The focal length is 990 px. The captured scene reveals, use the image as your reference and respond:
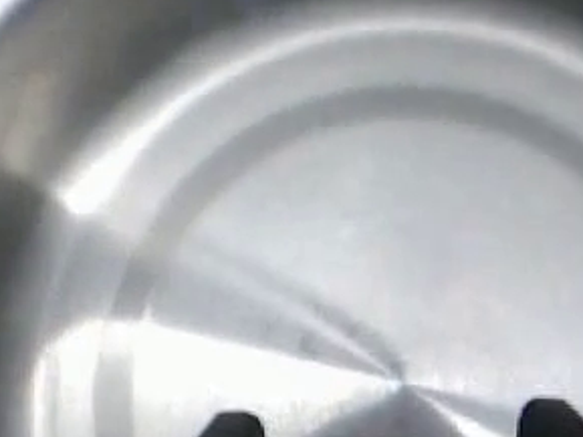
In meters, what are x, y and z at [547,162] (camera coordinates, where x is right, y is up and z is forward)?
(0.049, 0.011, 0.190)

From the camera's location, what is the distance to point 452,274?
0.189 metres

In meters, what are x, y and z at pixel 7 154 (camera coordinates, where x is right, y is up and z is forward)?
(-0.049, 0.011, 0.178)

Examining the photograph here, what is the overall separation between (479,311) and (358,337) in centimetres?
2.4

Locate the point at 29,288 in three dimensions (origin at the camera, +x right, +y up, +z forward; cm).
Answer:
(-4.9, -1.3, 18.9)

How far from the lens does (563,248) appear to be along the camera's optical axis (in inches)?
7.36

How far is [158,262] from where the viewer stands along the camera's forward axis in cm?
19.5

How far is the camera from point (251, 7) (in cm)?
18.9

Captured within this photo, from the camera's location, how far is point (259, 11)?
190mm

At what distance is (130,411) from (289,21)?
81 mm

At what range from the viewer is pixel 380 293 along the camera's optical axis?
7.49 inches

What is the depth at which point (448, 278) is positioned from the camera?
0.620 feet

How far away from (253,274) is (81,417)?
0.042 metres

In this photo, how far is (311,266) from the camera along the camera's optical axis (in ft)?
0.632

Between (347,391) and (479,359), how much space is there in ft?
0.084

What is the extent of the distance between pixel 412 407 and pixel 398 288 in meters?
0.023

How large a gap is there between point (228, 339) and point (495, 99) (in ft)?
0.228

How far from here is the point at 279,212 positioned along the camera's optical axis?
0.195 m
